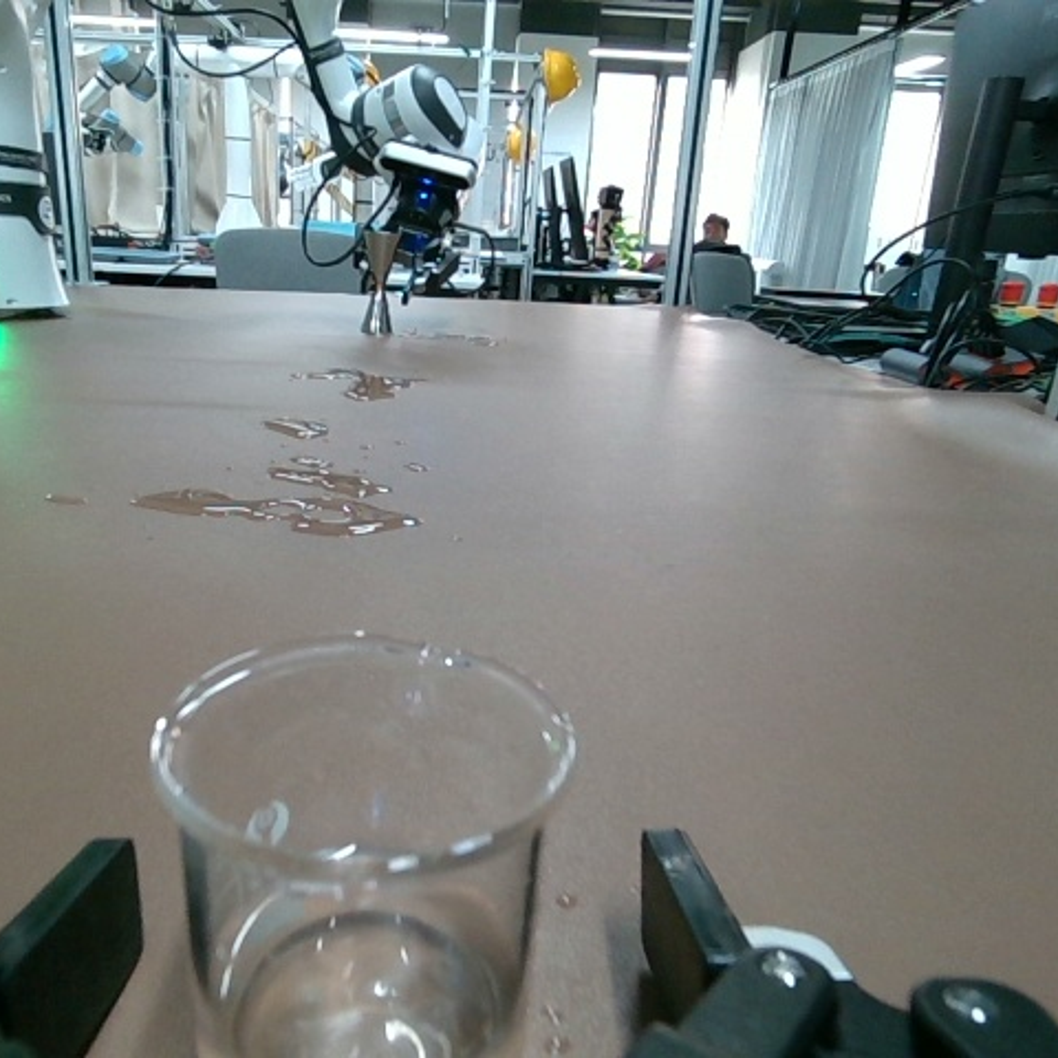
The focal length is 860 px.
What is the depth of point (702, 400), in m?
0.70
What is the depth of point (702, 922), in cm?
11.7
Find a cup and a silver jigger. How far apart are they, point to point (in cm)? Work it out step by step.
Cup: at (360, 787), depth ≈ 19.2 cm
Silver jigger: at (380, 241), depth ≈ 96.3 cm
Gap in the image plane ≈ 39.1 cm
Depth gap = 96.3 − 19.2 = 77.1 cm
Straight-line distance = √(gap in the image plane² + depth gap²) = √(39.1² + 77.1²) = 86.4 cm
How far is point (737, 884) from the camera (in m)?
0.17
